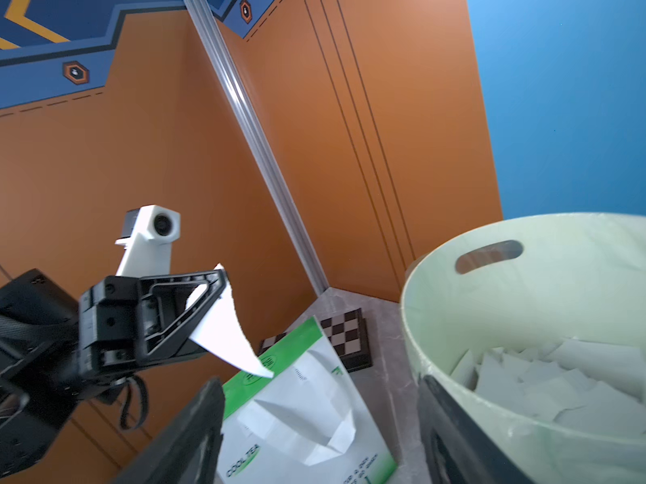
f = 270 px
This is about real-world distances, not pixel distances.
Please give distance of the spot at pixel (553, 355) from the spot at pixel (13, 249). My estimate is 95.2 cm.
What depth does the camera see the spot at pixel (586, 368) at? Approximately 36.3 cm.
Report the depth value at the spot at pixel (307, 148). It's about 73.3 cm away.
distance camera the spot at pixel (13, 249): It's about 52.5 cm away.
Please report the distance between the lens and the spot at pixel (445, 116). About 46.6 cm.
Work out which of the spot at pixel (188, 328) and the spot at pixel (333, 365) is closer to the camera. It's the spot at pixel (188, 328).
